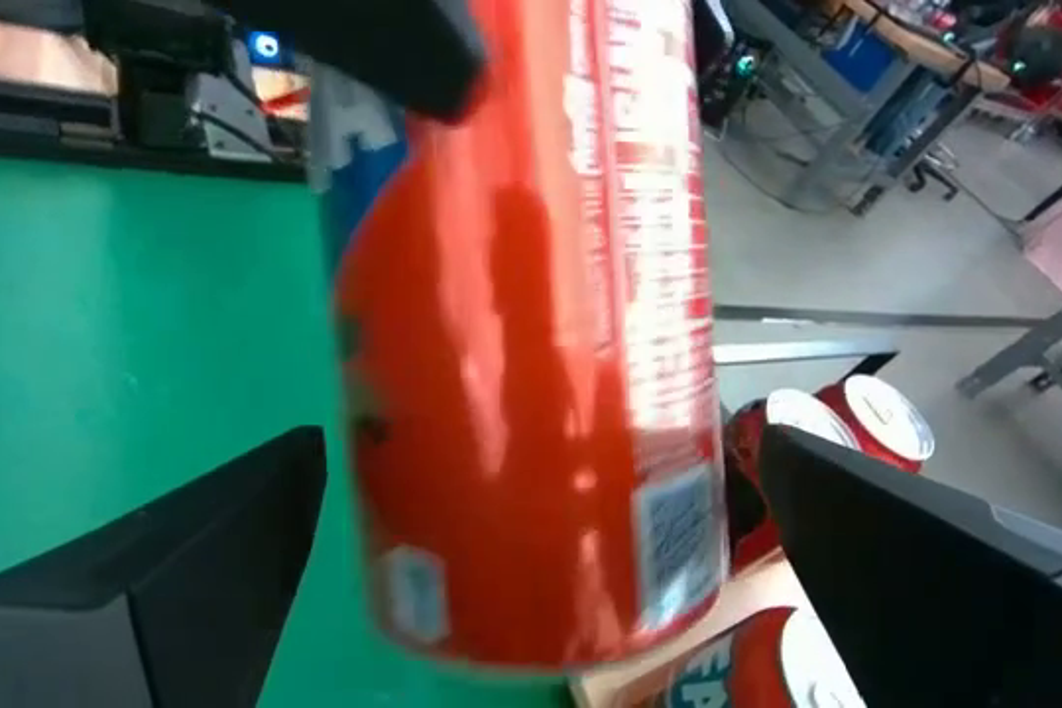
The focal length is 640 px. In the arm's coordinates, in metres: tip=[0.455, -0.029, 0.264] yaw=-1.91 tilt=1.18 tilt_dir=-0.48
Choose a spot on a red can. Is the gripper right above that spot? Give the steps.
Red can: pixel (767, 665)
Where the gripper would land: (557, 460)
Gap right in the picture ≈ 0.126 m
Gap up in the picture ≈ 0.017 m (measured parallel to the ground, though from here the point appears below the landing spot)
Picture right, in the arm's axes = (cos(yaw), sin(yaw)) = (cos(-1.91), sin(-1.91)) = (-0.333, -0.943)
Picture up, in the arm's axes = (-sin(yaw), cos(yaw)) = (0.943, -0.333)
Move = gap right · picture right + gap up · picture up = 0.126 · (-0.333, -0.943) + 0.017 · (0.943, -0.333) = (-0.026, -0.124) m
New position = tip + move = (0.455, -0.029) + (-0.026, -0.124) = (0.429, -0.153) m
Length of the move = √((-0.026)² + (-0.124)²) = 0.127 m
Lined up (within 0.02 m)? 0.127 ≥ 0.02, so no
